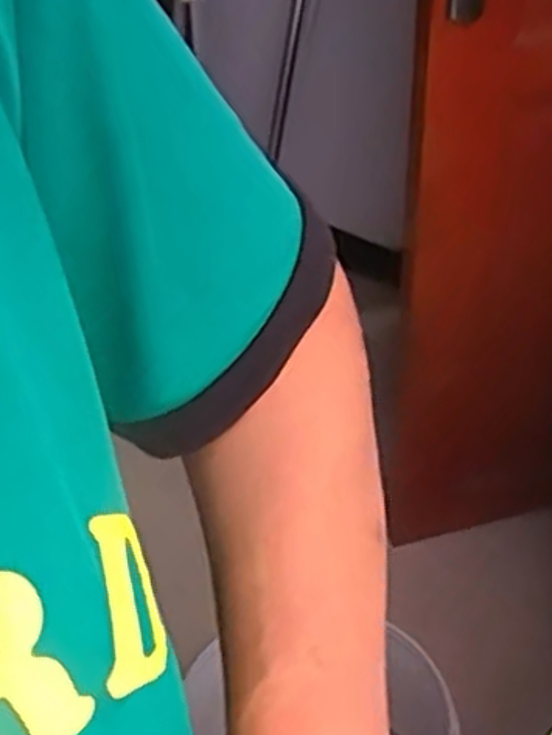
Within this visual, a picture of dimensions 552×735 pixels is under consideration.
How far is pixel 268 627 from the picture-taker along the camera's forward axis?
0.29 meters

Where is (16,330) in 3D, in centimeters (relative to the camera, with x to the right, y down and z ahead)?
(-5.6, -0.8, 21.7)

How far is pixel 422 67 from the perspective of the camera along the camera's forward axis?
1104mm

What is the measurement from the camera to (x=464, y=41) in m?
1.06

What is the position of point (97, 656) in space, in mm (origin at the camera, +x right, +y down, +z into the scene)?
(-41, 67, 226)

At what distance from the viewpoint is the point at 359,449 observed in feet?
1.15

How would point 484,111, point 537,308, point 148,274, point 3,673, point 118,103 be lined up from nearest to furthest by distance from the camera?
point 3,673 < point 118,103 < point 148,274 < point 484,111 < point 537,308

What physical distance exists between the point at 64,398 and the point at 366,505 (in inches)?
5.65

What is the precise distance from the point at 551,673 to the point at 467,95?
95.4cm

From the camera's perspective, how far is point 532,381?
1.30m

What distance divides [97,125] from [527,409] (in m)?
1.15

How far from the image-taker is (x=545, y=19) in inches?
40.66

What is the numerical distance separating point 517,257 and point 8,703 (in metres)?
1.08

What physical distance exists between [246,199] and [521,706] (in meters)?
1.46

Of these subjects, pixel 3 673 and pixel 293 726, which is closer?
pixel 3 673

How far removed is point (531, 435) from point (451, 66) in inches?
21.26

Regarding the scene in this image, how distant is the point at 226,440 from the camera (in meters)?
0.34

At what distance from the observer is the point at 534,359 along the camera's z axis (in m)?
1.28

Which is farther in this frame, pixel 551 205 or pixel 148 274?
pixel 551 205

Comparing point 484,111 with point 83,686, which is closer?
point 83,686

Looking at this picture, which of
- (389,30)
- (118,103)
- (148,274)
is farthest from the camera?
(389,30)

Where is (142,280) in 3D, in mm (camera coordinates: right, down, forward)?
(-39, -25, 289)

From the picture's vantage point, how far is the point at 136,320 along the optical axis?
294mm
